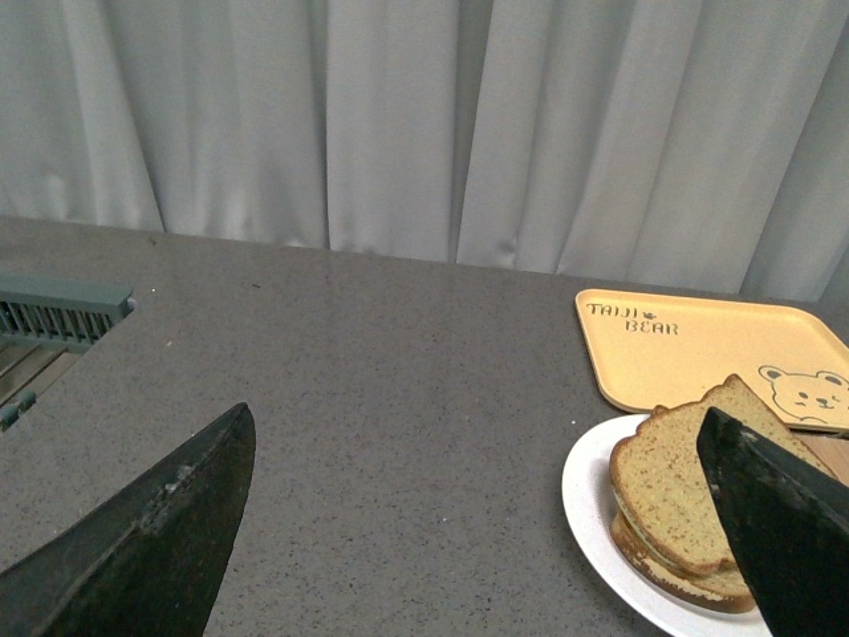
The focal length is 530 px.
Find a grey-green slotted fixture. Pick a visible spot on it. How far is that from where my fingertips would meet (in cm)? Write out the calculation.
Where the fingertips would meet: at (477, 422), depth ≈ 10.2 cm
Grey-green slotted fixture: at (61, 311), depth ≈ 64.5 cm
Forward = object depth − fingertip depth = 64.5 − 10.2 = 54.3 cm
Right of the fingertips ≈ -45.6 cm
Down from the fingertips ≈ -3.7 cm
Total distance = √(forward² + right² + down²) = √(54.3² + (-45.6)² + (-3.7)²) = 71.0 cm
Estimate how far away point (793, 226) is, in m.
0.68
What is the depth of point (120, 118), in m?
0.70
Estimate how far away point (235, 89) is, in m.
0.67
